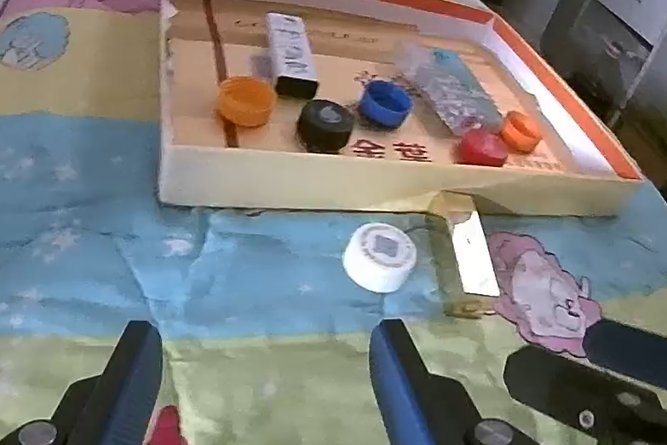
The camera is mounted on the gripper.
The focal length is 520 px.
Q: Is the white cap seen at [380, 256] too wide to grasp if the fingers open to 70 mm?
(A) Yes (B) No
A: (B) No
Q: Compared to the shallow cardboard tray seen at [361, 190], is the gold bar-shaped box seen at [465, 256] more to the left or to the right in this photo?
(A) right (B) left
A: (A) right
